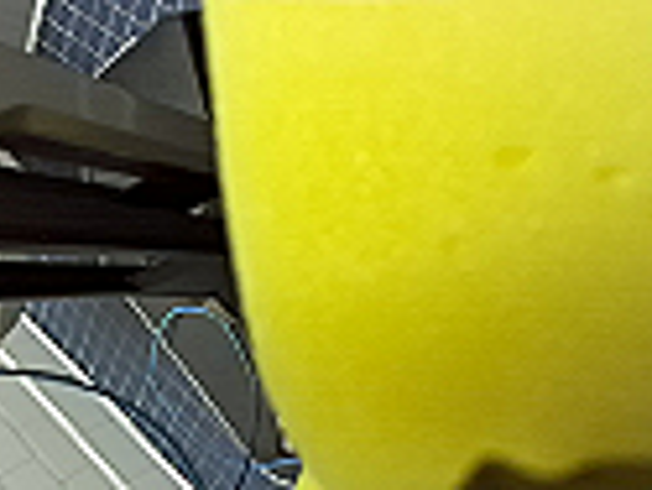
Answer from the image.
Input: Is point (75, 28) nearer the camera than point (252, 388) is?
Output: no
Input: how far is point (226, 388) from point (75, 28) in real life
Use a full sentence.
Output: From point (75, 28) to point (226, 388) it is 85.3 cm.
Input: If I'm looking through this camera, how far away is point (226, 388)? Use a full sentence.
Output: From the viewpoint of this photo, point (226, 388) is 52.8 cm away.
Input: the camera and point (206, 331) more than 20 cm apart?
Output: yes
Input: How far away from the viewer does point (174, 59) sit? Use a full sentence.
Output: Along the camera's viewing axis, point (174, 59) is 52.8 cm out.
